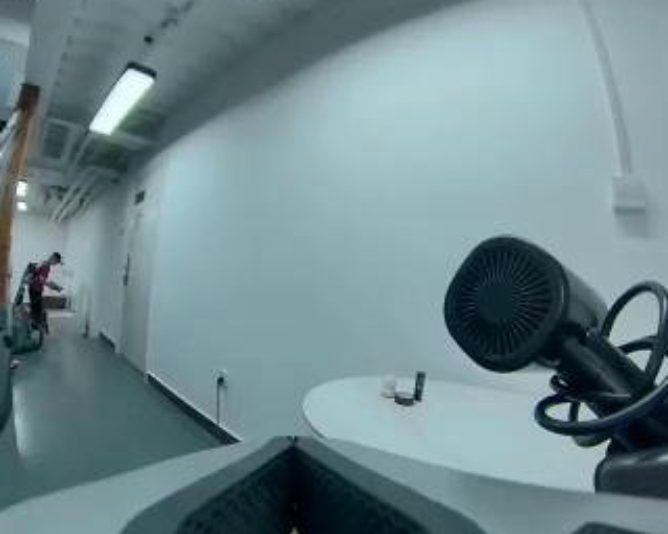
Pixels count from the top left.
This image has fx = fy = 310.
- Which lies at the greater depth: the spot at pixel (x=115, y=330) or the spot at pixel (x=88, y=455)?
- Probably the spot at pixel (x=115, y=330).
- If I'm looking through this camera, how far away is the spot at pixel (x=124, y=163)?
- The spot at pixel (x=124, y=163) sits about 3.55 metres away.
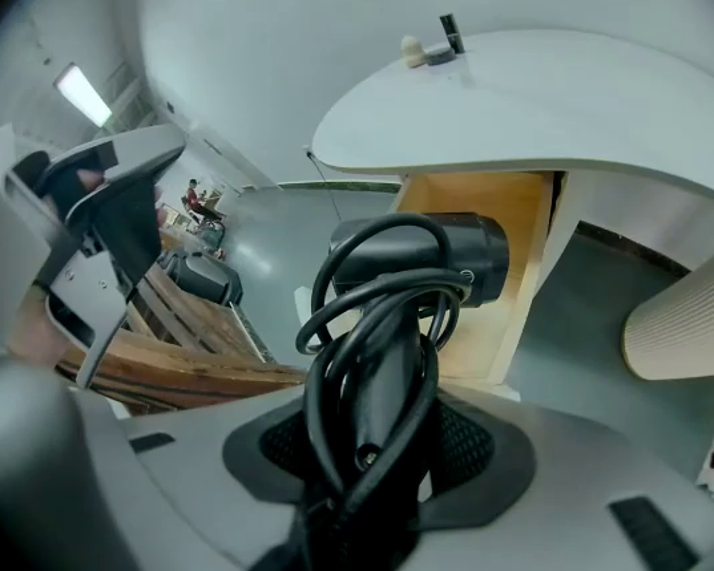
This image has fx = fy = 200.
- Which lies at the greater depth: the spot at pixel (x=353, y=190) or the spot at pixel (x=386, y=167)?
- Probably the spot at pixel (x=353, y=190).
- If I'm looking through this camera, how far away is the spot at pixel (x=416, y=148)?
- The spot at pixel (x=416, y=148) sits about 0.14 metres away.
